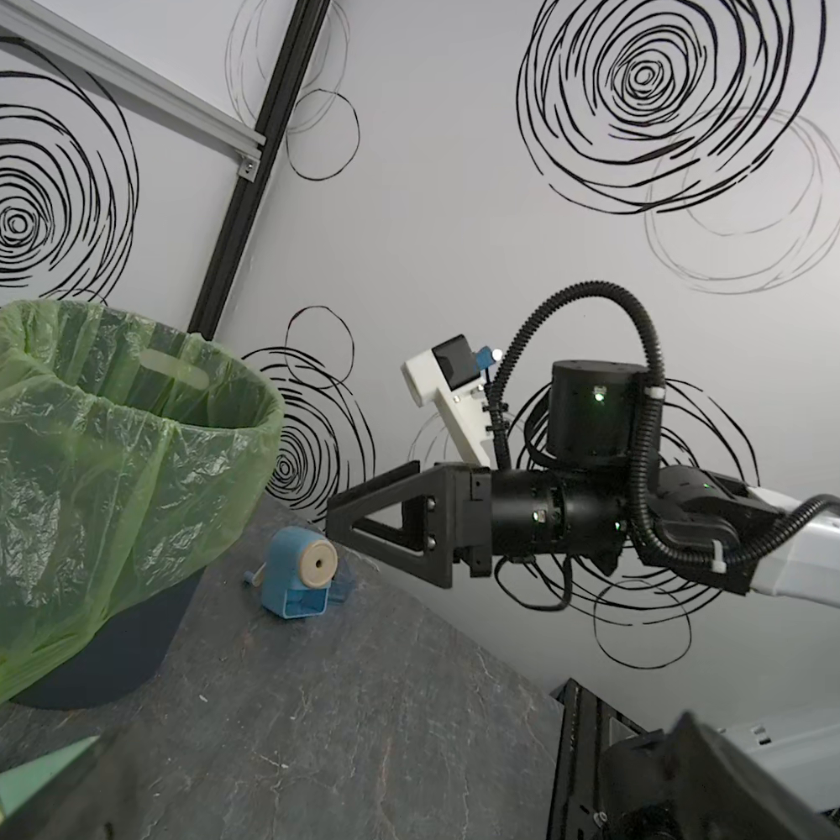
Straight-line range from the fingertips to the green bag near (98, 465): 0.30 m.
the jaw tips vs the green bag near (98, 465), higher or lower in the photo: Lower.
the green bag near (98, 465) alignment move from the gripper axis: Left by 0.18 m; down by 0.08 m.
